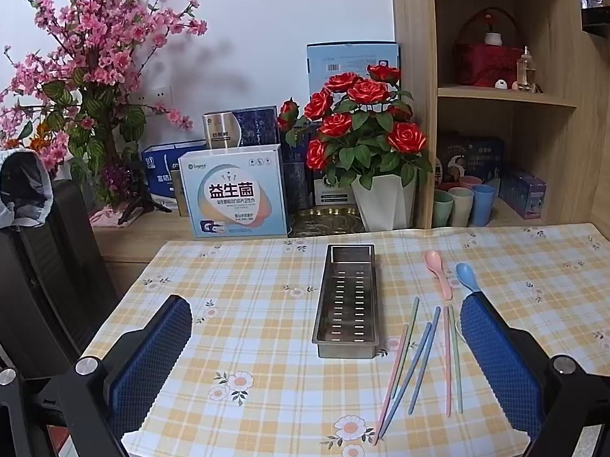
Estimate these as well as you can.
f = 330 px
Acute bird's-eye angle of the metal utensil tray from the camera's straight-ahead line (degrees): 11 degrees
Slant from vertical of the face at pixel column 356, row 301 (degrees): 85 degrees
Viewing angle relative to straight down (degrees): 63 degrees
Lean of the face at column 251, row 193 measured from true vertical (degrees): 0 degrees
